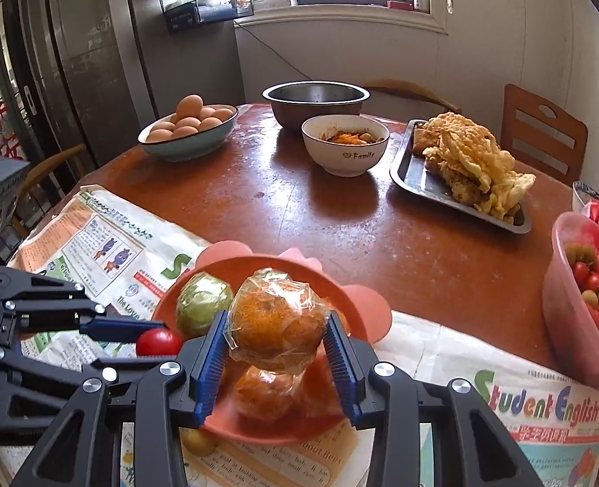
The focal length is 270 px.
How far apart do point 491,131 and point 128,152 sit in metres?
1.270

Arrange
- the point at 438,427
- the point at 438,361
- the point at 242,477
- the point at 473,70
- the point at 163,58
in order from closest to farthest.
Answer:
the point at 438,427, the point at 242,477, the point at 438,361, the point at 163,58, the point at 473,70

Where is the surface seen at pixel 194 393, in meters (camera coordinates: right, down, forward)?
(-0.031, 0.045, 0.067)

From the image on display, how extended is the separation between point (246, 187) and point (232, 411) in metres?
0.257

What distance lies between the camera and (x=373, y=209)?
29.0 cm

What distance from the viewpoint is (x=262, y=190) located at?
12.63 inches

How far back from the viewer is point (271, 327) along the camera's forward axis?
3.78 inches

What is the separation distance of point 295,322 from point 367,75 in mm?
1135

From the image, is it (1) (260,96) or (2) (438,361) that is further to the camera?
(1) (260,96)

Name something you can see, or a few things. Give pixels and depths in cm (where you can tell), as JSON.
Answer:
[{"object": "bowl", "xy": [357, 308], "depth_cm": 17.3}, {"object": "wooden chair", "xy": [542, 133]}]

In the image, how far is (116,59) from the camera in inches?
19.83

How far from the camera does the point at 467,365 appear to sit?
0.156 m

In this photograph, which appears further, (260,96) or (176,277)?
(260,96)

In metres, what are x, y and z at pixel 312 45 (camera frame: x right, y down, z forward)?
(0.075, -0.822, 0.898)

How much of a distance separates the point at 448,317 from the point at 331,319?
142 mm

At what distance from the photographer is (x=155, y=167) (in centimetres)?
39.3

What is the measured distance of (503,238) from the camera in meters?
0.252

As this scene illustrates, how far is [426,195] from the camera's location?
277 mm
